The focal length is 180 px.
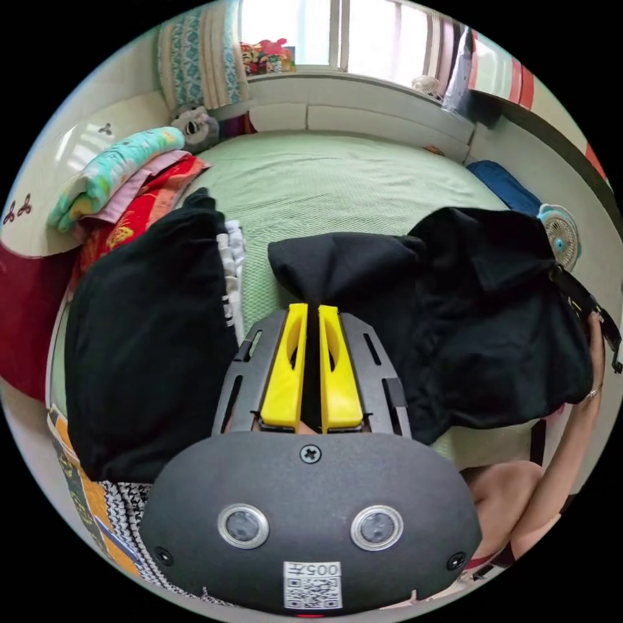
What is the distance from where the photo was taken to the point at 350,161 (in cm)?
73.8

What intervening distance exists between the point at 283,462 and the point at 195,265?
245 millimetres

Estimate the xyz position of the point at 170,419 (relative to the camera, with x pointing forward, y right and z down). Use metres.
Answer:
(0.169, -0.189, 0.135)

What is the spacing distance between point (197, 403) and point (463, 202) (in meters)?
1.211

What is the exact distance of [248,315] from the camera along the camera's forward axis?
34.5cm

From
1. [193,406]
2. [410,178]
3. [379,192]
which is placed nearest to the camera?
[193,406]

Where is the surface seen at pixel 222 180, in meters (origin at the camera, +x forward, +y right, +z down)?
(0.635, -0.427, -0.621)

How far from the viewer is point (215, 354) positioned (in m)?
0.209

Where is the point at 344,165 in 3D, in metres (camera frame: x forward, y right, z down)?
(0.692, 0.141, -0.714)

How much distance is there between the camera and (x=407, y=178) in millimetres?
683

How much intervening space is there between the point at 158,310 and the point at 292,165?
2.745 feet

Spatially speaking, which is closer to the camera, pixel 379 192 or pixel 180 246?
pixel 180 246

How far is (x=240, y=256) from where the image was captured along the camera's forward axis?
1.129 ft

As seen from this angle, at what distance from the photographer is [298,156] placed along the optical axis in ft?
2.427

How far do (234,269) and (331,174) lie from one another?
0.651 m

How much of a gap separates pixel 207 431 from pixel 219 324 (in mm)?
144

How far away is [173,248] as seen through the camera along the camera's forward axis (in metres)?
0.199

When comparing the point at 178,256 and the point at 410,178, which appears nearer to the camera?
the point at 178,256

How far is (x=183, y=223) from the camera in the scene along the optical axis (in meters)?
0.193

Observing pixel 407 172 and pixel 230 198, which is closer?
pixel 230 198

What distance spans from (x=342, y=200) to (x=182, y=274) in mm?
519

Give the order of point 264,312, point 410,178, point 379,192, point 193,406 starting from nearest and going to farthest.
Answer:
point 193,406
point 264,312
point 379,192
point 410,178

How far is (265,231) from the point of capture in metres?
0.447
